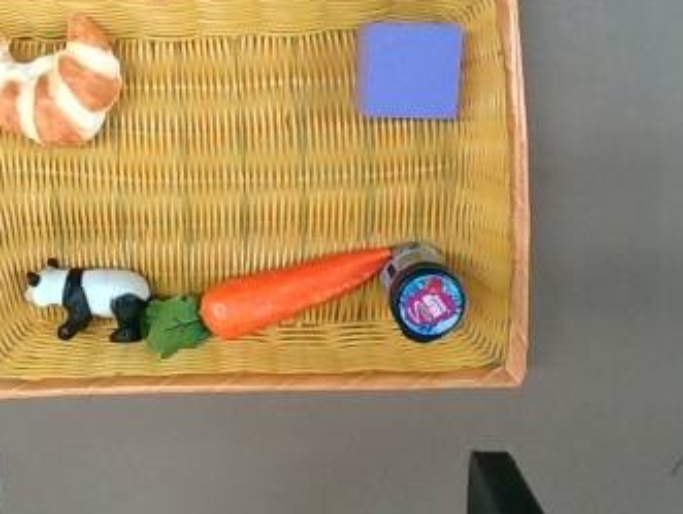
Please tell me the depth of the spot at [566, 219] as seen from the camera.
Looks like 612 mm.
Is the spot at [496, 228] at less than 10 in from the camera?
nope
